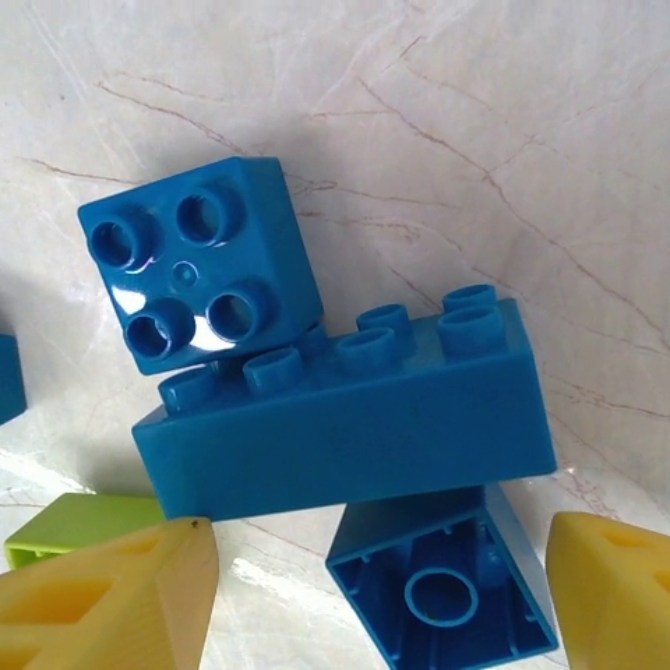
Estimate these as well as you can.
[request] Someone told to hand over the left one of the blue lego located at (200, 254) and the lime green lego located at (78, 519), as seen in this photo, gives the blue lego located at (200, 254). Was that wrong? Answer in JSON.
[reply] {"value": "yes"}
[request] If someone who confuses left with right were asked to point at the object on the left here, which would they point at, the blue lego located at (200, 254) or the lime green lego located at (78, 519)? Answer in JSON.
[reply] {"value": "the blue lego"}
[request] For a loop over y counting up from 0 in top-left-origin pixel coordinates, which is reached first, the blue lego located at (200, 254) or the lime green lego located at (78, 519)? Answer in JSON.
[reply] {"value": "the blue lego"}
